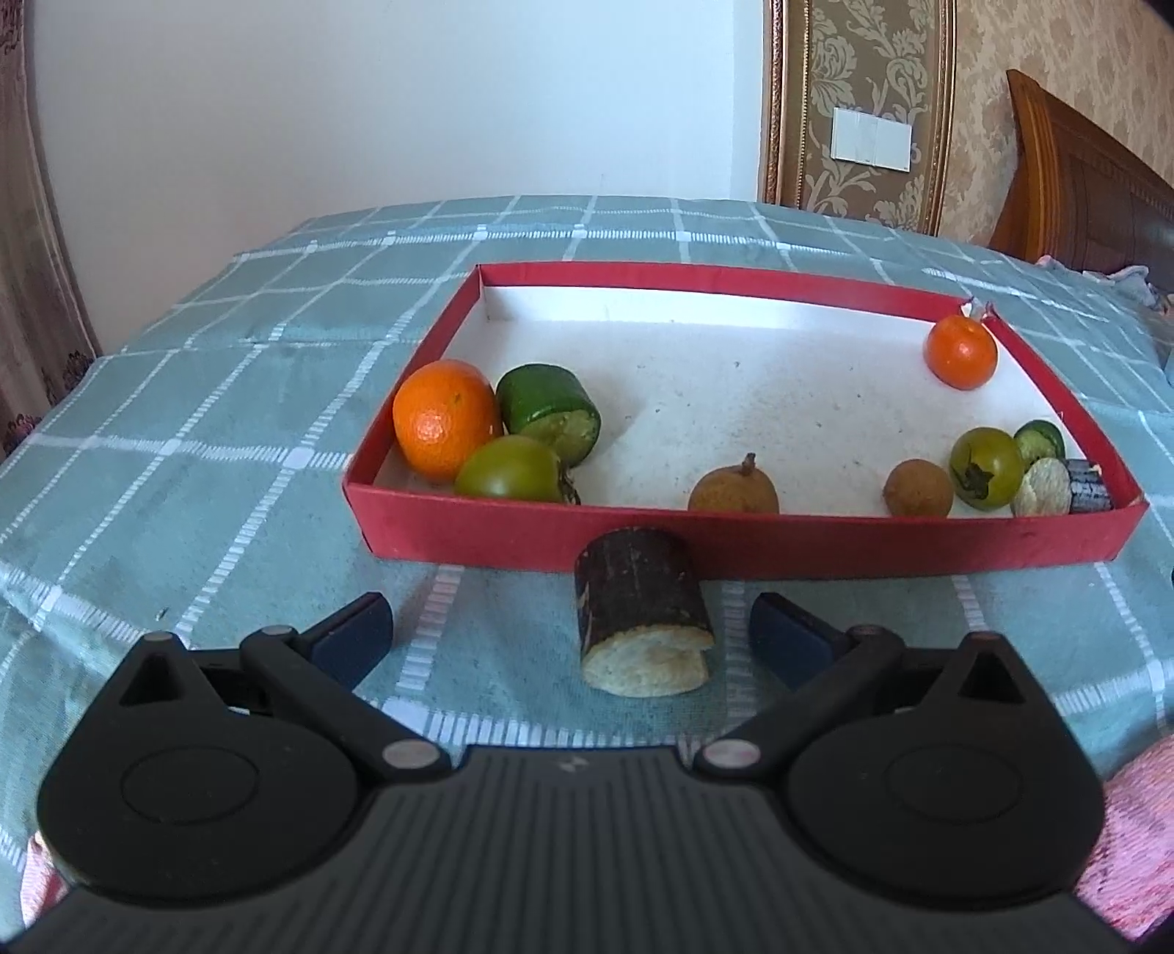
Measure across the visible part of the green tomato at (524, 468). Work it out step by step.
Actual size: about 3.0 cm
Edges: (463, 463), (562, 471)
Apparent size = sqrt((562 - 463)^2 + (471 - 463)^2) = 99 px
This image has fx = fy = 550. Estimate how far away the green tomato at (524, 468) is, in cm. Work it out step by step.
Distance from the camera = focal length * actual size / apparent size = 550 * 3.0 / 99 = 16.7 cm
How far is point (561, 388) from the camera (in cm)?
19.4
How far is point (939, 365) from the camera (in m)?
0.25
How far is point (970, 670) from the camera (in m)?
0.07
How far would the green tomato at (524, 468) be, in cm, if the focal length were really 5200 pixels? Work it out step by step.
Distance from the camera = focal length * actual size / apparent size = 5200 * 3.0 / 99 = 157.6 cm
